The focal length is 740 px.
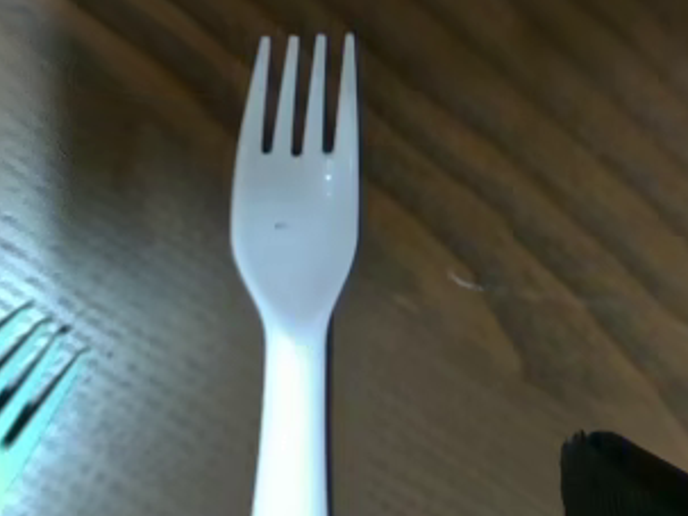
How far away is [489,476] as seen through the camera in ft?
0.589

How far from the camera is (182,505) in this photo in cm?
16.6

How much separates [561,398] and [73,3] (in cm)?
13.5

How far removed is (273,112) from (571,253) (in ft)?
0.235

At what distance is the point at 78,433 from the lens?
156 mm

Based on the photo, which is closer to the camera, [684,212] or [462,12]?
[462,12]

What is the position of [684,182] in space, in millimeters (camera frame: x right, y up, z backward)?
(72, 16, -169)

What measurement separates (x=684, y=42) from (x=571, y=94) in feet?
0.084

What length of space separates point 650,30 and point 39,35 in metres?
0.123

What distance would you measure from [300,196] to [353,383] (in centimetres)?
4.4

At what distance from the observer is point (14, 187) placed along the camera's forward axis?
0.455 feet

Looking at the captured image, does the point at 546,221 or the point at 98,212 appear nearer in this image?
the point at 98,212

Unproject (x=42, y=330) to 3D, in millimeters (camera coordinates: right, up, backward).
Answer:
(-63, -15, -148)

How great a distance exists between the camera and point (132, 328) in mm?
152

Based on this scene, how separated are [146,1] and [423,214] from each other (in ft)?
0.233

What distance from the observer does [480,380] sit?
172 millimetres

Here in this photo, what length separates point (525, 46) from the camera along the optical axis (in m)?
0.154

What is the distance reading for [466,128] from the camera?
15.6 cm

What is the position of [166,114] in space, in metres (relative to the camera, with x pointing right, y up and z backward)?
(-0.035, 0.028, -0.142)

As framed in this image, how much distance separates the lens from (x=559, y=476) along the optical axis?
183 mm

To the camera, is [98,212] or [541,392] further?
[541,392]
